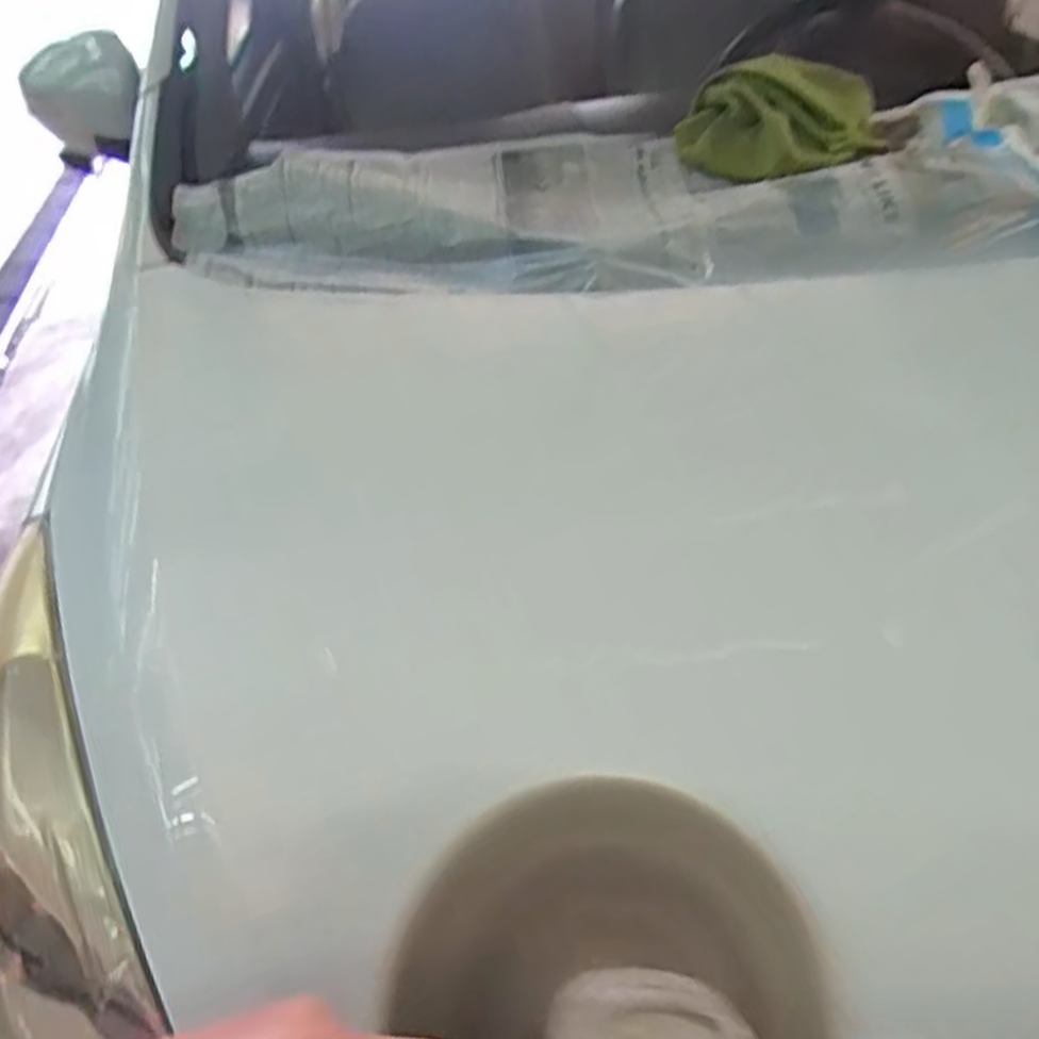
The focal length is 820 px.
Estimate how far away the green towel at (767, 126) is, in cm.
82.0
